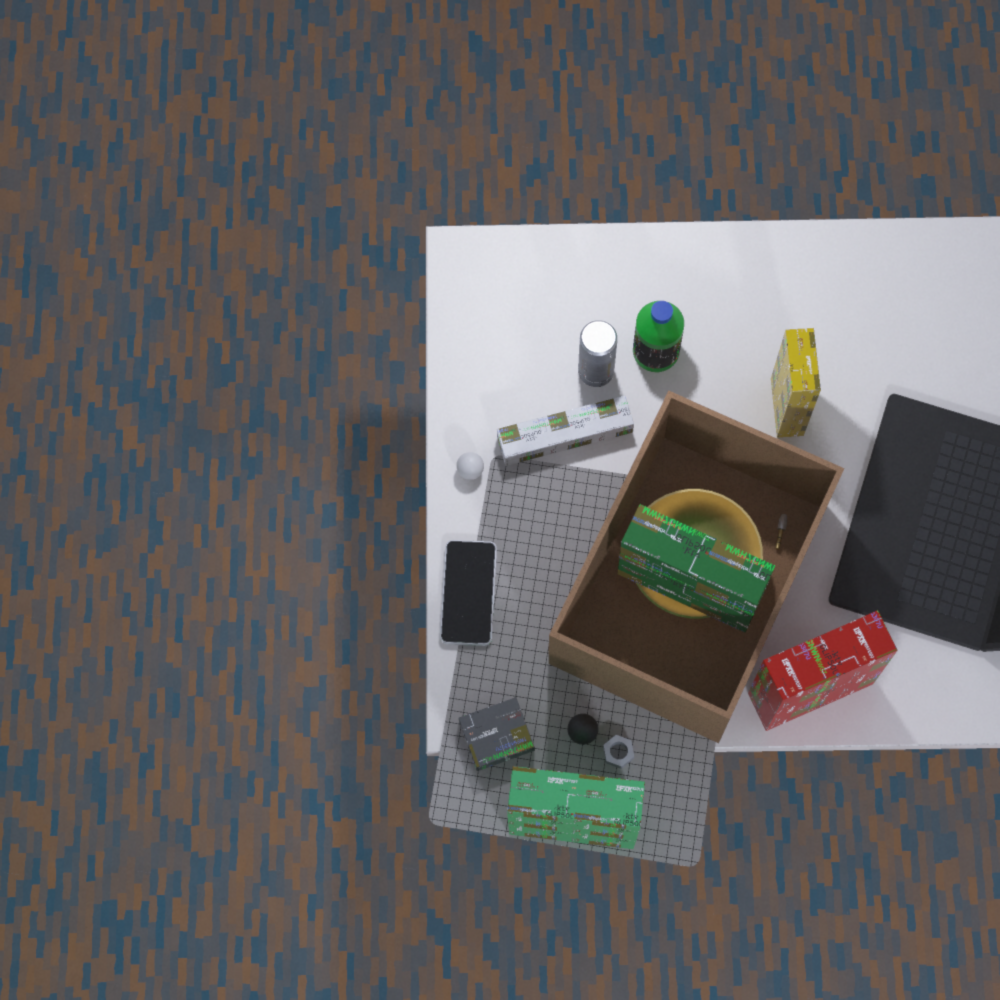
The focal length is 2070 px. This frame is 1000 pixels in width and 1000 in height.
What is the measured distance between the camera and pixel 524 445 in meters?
2.944

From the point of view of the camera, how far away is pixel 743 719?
286.1 centimetres

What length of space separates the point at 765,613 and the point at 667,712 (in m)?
0.210

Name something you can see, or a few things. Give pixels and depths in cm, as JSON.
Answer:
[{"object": "can", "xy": [597, 353], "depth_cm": 288.5}]

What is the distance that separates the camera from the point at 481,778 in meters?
2.841

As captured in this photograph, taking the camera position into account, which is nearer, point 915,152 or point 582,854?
point 582,854

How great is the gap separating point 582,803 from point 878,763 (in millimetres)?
1069

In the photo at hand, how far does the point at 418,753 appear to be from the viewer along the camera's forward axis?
356.1cm

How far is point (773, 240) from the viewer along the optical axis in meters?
3.075

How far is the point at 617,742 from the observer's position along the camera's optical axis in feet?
9.312

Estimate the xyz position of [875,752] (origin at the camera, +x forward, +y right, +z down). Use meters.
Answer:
(3.548, 0.644, 0.433)

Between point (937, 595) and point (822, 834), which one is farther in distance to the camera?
point (822, 834)

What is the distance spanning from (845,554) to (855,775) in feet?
2.443

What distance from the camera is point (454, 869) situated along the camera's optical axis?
3501 millimetres

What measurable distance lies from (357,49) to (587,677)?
162.2 centimetres

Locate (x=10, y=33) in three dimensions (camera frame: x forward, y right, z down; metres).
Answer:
(3.993, -0.944, -0.900)

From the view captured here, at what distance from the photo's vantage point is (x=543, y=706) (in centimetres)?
287.0

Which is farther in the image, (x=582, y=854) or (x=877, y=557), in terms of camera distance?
(x=582, y=854)
